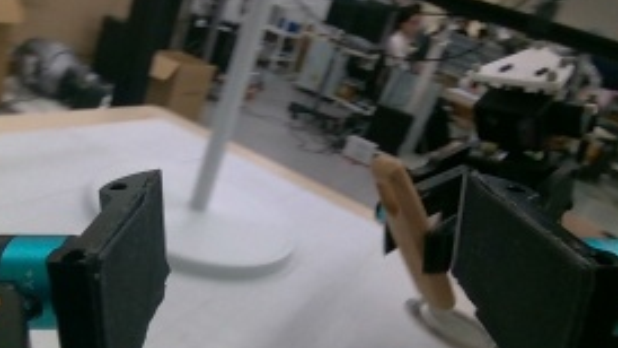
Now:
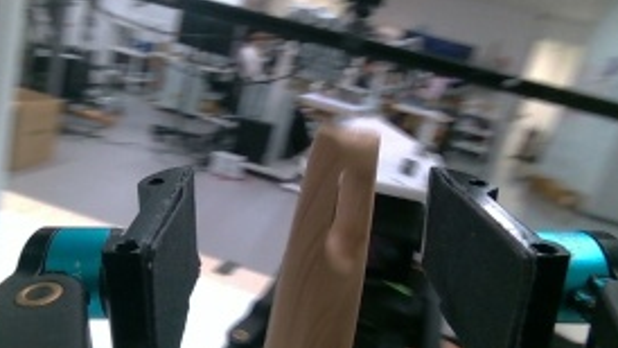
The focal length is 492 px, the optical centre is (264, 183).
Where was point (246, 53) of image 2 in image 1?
[395, 40]
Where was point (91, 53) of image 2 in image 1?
[243, 27]
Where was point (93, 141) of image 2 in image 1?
[236, 110]
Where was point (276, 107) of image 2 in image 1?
[418, 99]
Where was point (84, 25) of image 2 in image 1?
out of view
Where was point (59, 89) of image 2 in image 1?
[210, 58]
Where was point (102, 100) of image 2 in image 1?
[247, 74]
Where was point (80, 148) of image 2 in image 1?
[223, 114]
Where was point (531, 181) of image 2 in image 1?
out of view
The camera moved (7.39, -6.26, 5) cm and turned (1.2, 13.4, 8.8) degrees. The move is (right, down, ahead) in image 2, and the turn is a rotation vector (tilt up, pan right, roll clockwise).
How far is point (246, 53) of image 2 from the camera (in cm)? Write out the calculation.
Same point in image 1: (395, 40)
Lens distortion: small
Corrected for the turn = (395, 40) rotated by (-1.2, -13.4, -8.8) degrees = (255, 46)
Parallax in x = 255 − 246 = 9 px, too small to triangulate
Depth ≈ 380.6 cm
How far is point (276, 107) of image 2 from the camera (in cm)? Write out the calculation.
Same point in image 1: (418, 99)
Lens distortion: small
Corrected for the turn = (418, 99) rotated by (-1.2, -13.4, -8.8) degrees = (285, 100)
Parallax in x = 285 − 276 = 9 px, too small to triangulate
Depth ≈ 383.6 cm
